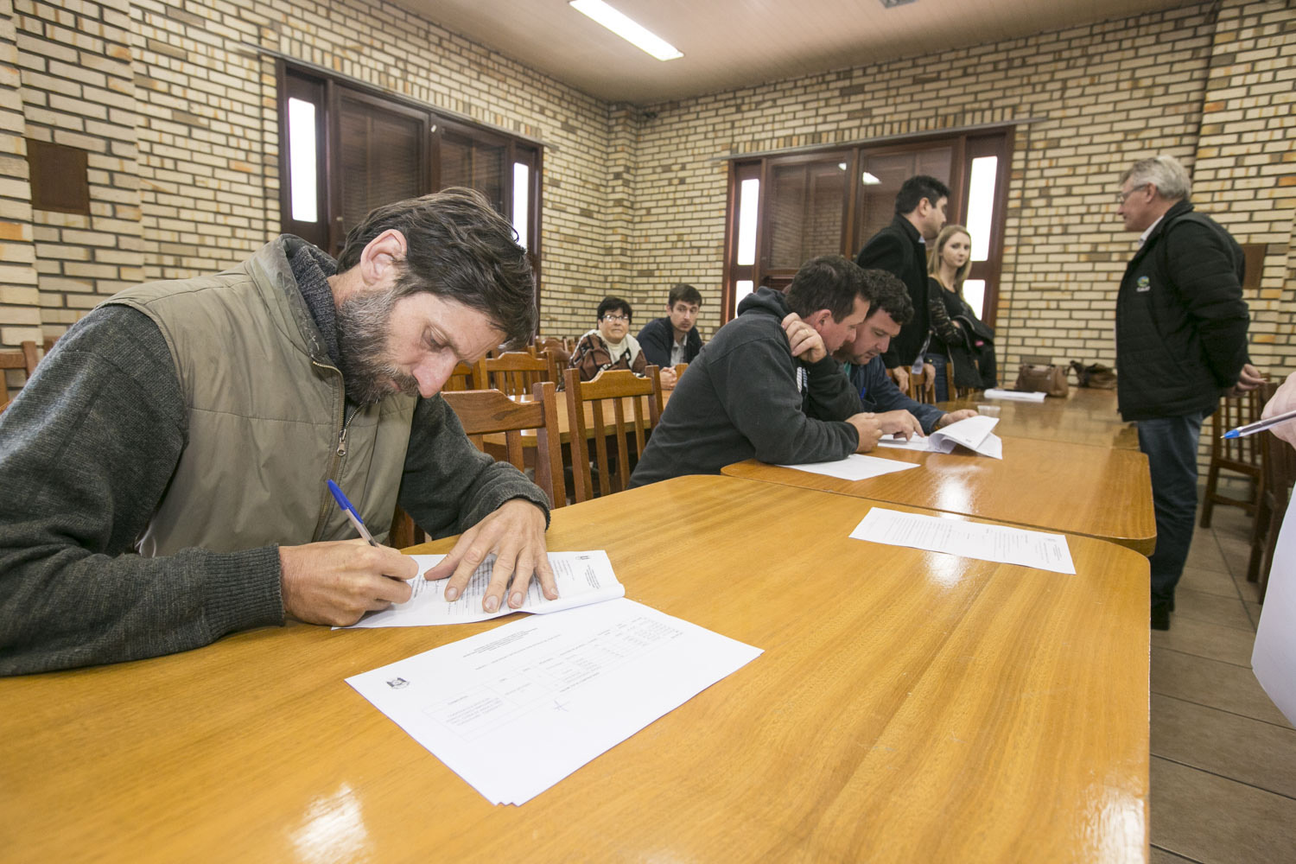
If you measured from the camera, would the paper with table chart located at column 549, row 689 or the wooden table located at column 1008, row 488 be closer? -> the paper with table chart
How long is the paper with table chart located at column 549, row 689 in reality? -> 12.4 inches
